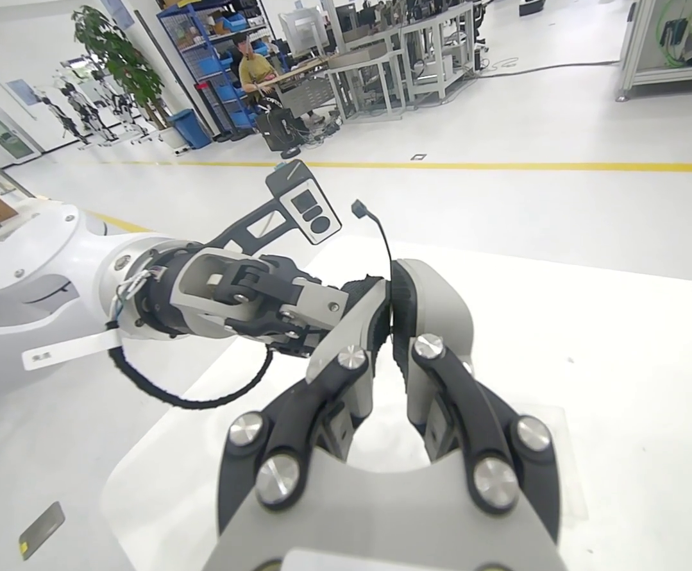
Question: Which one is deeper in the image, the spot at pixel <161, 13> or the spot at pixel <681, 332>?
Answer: the spot at pixel <161, 13>

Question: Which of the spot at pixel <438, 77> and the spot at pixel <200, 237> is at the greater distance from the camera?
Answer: the spot at pixel <438, 77>

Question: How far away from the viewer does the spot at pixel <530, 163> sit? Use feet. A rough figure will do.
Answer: 6 feet

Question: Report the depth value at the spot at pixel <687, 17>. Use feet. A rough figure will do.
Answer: 5 feet

